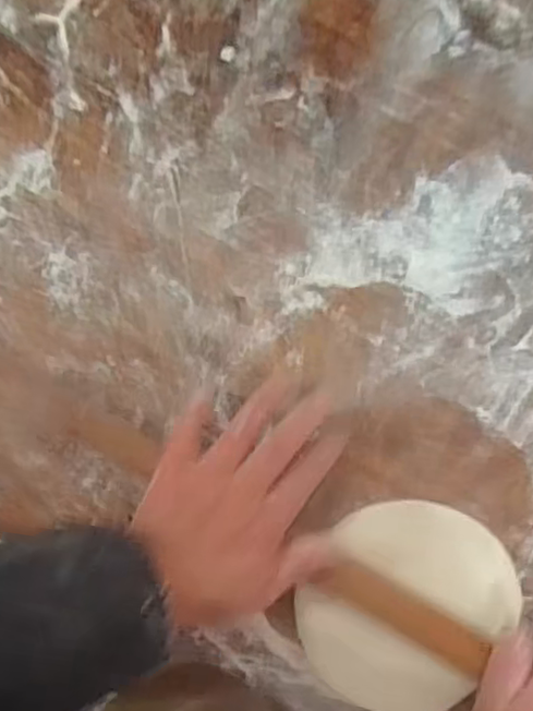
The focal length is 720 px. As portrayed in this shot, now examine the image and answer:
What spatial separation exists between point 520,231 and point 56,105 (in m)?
0.295

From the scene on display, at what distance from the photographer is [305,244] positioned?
465 mm

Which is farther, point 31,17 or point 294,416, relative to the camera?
point 31,17

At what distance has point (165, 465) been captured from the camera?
0.408m

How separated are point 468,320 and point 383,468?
0.103m

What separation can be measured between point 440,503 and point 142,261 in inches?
9.47

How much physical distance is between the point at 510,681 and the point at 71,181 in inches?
15.79

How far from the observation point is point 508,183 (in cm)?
45.8

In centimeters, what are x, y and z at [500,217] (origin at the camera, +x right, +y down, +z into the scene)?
(13.9, -7.7, 45.7)

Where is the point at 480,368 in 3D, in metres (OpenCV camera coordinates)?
(0.130, 0.011, 0.447)

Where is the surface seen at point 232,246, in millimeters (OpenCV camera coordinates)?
(-22, -63, 468)

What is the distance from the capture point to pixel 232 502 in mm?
403

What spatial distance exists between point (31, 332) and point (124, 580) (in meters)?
0.191

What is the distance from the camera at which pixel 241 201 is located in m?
0.471

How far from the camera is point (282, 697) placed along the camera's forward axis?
16.78 inches

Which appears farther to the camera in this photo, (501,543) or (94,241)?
(94,241)

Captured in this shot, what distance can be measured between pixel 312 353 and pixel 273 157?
122 mm

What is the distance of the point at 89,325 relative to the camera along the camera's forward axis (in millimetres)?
464

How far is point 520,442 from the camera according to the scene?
1.438 ft

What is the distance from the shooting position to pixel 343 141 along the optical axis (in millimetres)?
471
